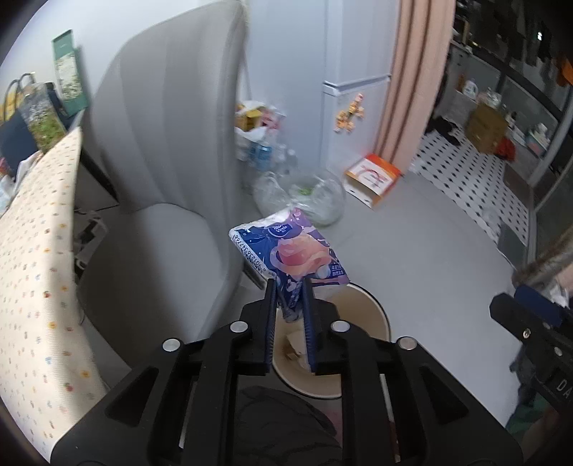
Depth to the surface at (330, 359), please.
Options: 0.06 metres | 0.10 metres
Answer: 0.06 metres
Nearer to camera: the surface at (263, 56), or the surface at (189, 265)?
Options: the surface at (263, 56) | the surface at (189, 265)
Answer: the surface at (189, 265)
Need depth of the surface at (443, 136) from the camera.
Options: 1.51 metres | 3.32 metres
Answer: 1.51 metres
